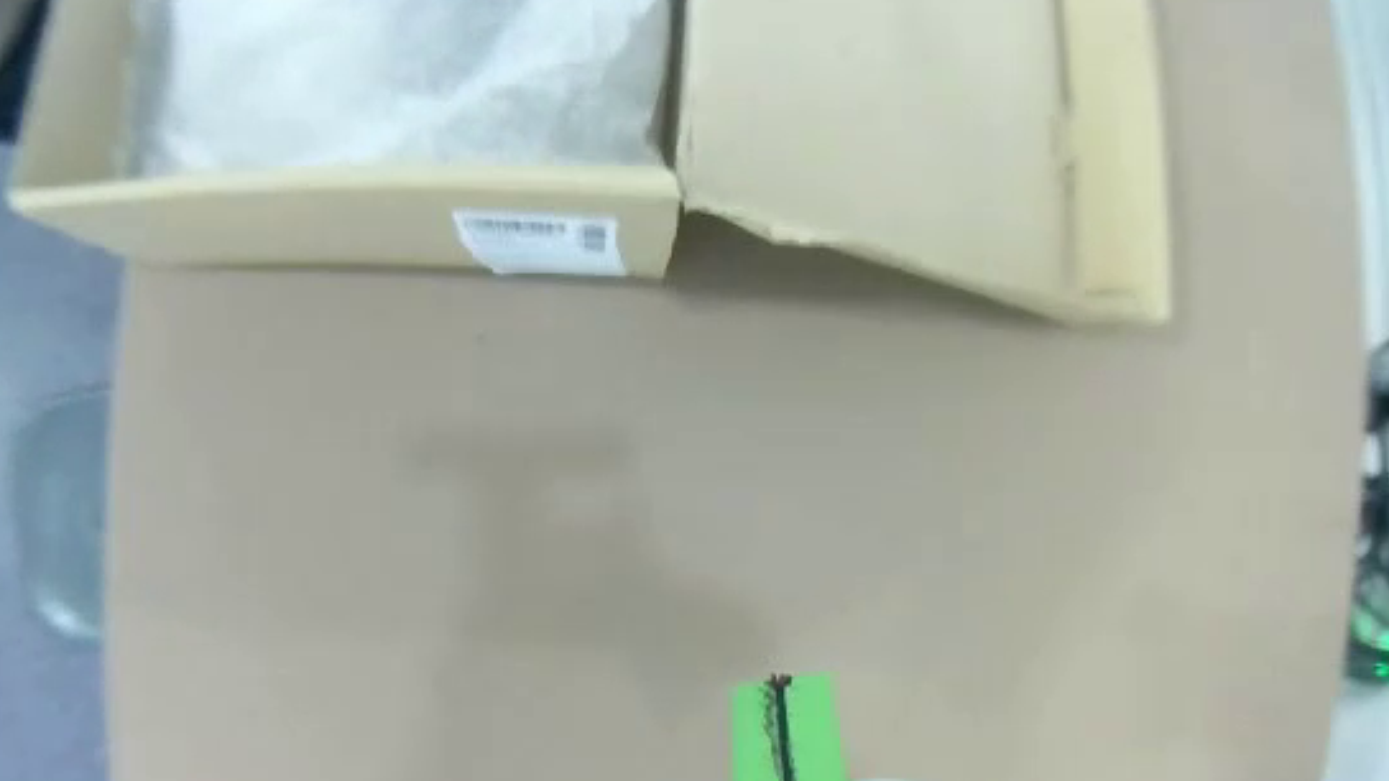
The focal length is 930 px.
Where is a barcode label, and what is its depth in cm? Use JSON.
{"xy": [496, 230], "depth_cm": 27.7}
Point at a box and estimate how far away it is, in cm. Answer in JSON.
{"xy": [917, 72], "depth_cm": 28.9}
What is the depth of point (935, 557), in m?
0.368
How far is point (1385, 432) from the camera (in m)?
0.500
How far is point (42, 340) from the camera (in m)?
1.216
